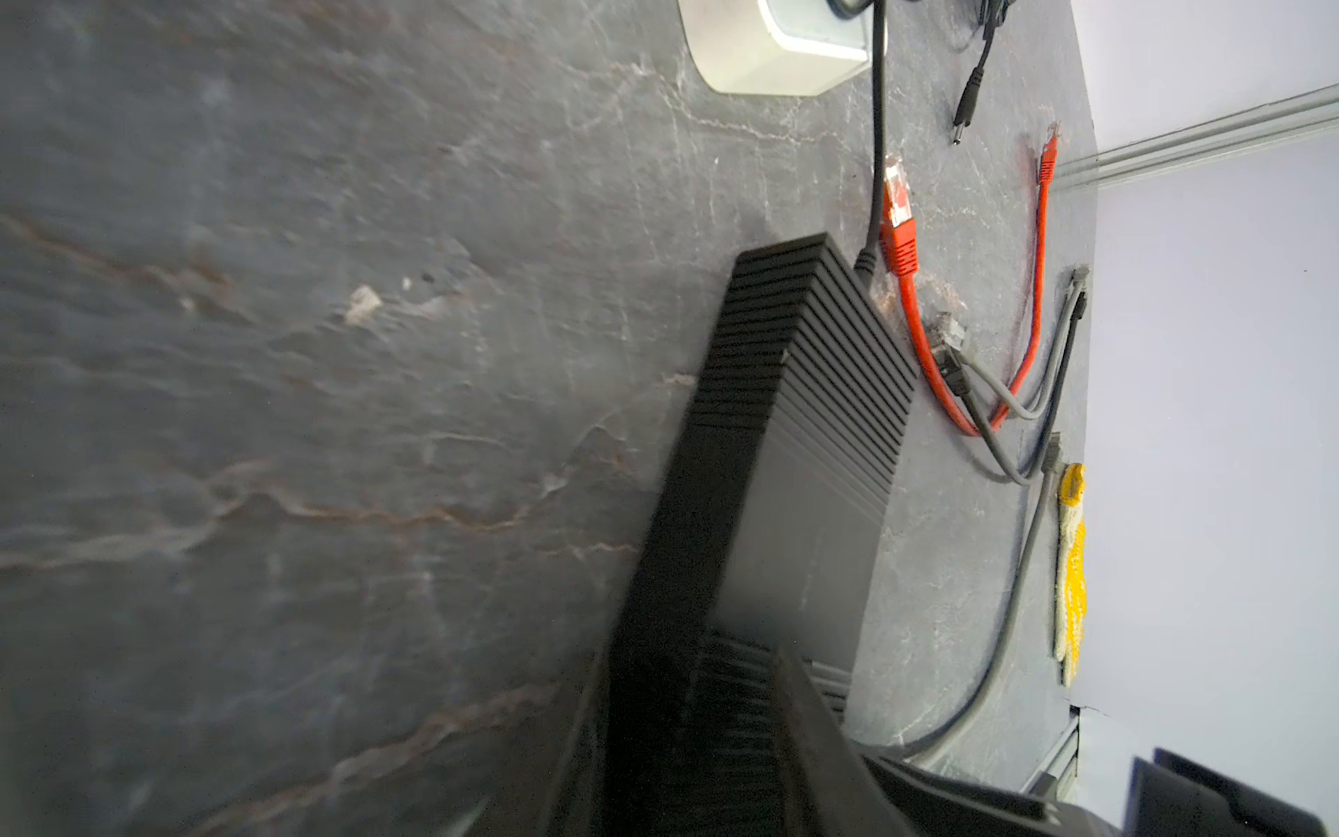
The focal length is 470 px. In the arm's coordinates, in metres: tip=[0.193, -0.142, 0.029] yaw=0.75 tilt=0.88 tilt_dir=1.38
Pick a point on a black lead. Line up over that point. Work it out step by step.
Black lead: pixel (879, 144)
Where the gripper would land: (674, 684)
Error right in the picture ~ 0.119 m
Error up in the picture ~ 0.147 m
Picture right, in the arm's axes = (cos(yaw), sin(yaw)) = (cos(0.75), sin(0.75)) = (0.732, 0.682)
Picture up, in the arm's axes = (-sin(yaw), cos(yaw)) = (-0.682, 0.732)
Move = error right * picture right + error up * picture up = 0.119 * (0.732, 0.682) + 0.147 * (-0.682, 0.732) = (-0.013, 0.189) m
New position = tip + move = (0.193, -0.142) + (-0.013, 0.189) = (0.180, 0.047) m
Distance to move = sqrt((-0.013)**2 + 0.189**2) = 0.189 m
Already lined up (within 0.02 m)? 0.189 >= 0.02, so no
